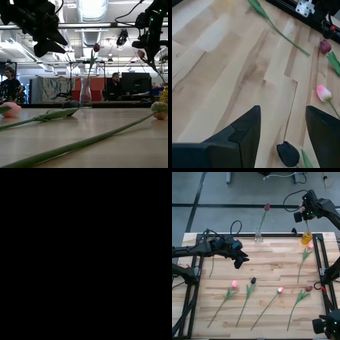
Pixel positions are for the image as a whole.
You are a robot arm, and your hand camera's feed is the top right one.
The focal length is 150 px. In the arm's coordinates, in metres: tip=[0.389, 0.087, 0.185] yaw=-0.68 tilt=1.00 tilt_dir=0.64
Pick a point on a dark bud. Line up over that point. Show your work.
Dark bud: pixel (287, 154)
Spot straight below the gripper: (235, 155)
Gap right in the picture ≈ 0.085 m
Gap up in the picture ≈ 0.003 m
Picture right, in the arm's axes = (cos(yaw), sin(yaw)) = (cos(-0.68), sin(-0.68)) = (0.778, -0.629)
Picture up, in the arm's axes = (-sin(yaw), cos(yaw)) = (0.629, 0.778)
Move = gap right * picture right + gap up * picture up = 0.085 * (0.778, -0.629) + 0.003 * (0.629, 0.778) = (0.068, -0.051) m
Goal = tip + move = (0.389, 0.087) + (0.068, -0.051) = (0.457, 0.036) m
Length of the move = sqrt(0.068^2 + (-0.051)^2) = 0.085 m
Lined up before moving (within 0.02 m)? 0.085 >= 0.02, so no
